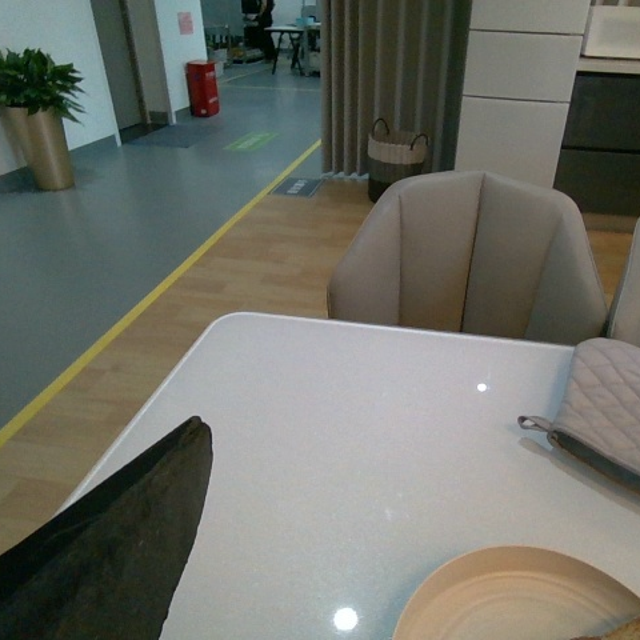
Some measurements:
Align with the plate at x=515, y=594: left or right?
To grasp the plate at x=515, y=594, the jaws have to slide right.
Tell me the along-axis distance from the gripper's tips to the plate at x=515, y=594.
Counting only the direction the gripper points, the plate at x=515, y=594 is ahead of the jaw tips by 18.8 centimetres.
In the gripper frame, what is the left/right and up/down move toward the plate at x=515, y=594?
Aligning the claw with the plate at x=515, y=594 in gripper coordinates takes 10.3 centimetres to the right and 33.7 centimetres down.
